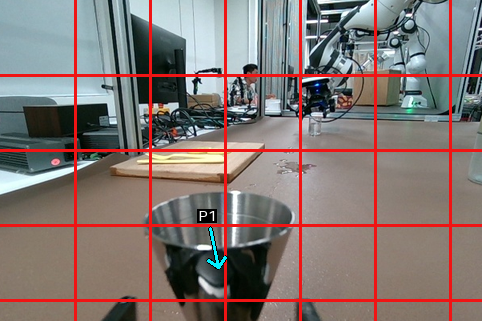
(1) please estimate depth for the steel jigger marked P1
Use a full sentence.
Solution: Along the camera's viewing axis, the steel jigger marked P1 is 8.6 cm out.
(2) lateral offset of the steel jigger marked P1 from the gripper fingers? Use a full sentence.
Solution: To be in line with the steel jigger marked P1, the fingertips should slide 0.5 cm to the right.
